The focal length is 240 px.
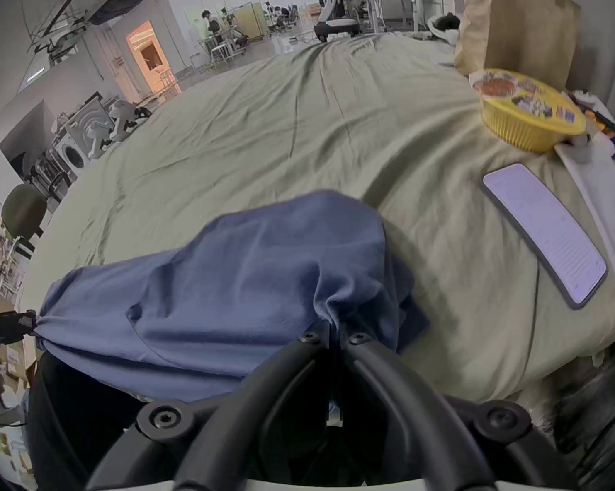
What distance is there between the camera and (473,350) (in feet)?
0.396

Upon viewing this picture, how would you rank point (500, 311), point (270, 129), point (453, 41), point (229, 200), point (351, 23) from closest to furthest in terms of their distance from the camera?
1. point (500, 311)
2. point (229, 200)
3. point (270, 129)
4. point (453, 41)
5. point (351, 23)

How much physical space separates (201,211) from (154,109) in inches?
42.91

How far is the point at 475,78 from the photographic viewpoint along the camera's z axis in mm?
214

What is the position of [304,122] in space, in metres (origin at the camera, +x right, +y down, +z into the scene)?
(-0.008, -0.186, 0.327)

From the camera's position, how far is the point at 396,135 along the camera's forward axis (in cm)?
25.6

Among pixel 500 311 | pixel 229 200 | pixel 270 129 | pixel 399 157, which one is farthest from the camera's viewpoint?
pixel 270 129

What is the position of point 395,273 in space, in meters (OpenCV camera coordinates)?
(0.058, 0.019, 0.150)

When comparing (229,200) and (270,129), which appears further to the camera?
(270,129)

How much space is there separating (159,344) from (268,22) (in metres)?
6.935

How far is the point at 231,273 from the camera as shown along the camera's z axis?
18.3cm

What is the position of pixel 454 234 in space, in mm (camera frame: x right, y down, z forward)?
(120, -7, 169)

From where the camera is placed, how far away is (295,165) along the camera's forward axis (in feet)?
0.894

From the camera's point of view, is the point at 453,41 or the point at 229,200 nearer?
the point at 229,200

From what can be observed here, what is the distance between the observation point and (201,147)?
1.258ft

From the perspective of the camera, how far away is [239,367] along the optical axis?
14.0cm

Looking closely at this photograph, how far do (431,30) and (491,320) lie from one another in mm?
922

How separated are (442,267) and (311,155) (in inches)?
7.81

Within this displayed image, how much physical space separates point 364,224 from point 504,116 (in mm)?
233

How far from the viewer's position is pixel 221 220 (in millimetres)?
223

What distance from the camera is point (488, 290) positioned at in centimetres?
13.7

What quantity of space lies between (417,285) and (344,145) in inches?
7.67
